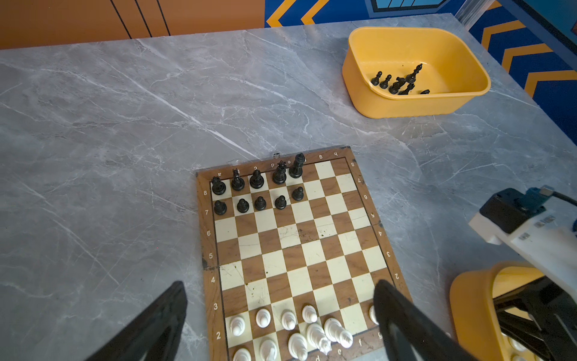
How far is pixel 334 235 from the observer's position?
26.8cm

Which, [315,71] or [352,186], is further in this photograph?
[315,71]

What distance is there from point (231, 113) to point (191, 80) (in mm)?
101

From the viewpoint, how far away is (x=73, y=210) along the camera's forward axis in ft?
0.854

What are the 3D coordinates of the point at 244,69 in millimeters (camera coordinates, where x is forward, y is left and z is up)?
(392, 71, 193)

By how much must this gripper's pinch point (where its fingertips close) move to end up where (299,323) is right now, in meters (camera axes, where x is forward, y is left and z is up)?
(0.131, -0.021, -0.102)

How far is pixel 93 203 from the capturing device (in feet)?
0.874

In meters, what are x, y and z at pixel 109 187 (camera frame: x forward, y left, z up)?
(0.277, 0.235, -0.014)

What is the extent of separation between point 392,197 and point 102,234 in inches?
15.97

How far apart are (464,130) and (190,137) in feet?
1.663

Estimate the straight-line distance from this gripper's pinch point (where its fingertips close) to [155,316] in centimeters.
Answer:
4.9

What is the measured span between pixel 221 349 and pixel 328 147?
287mm

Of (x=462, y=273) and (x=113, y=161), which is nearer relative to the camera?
(x=462, y=273)

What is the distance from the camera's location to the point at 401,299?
0.256 ft

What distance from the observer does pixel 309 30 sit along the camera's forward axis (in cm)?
46.4

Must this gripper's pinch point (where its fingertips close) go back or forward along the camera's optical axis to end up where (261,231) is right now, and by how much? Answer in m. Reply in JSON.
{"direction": "forward", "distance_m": 0.166}

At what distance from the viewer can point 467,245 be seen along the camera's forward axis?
30.0 centimetres

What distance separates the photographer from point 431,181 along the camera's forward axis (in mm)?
337

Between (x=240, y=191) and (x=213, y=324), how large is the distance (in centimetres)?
14.5

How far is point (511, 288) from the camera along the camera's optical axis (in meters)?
0.275

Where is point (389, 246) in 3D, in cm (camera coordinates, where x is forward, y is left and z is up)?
(27.0, -14.5, -8.7)

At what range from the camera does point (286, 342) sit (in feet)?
0.711

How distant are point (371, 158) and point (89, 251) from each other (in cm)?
41.3

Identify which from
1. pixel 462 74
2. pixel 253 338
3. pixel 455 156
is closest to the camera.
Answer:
pixel 253 338

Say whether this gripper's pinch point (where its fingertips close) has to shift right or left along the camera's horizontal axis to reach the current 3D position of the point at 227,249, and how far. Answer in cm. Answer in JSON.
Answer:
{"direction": "left", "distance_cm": 6.6}

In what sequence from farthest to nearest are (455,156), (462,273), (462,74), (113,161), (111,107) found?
1. (462,74)
2. (455,156)
3. (111,107)
4. (113,161)
5. (462,273)

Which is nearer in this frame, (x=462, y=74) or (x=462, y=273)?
(x=462, y=273)
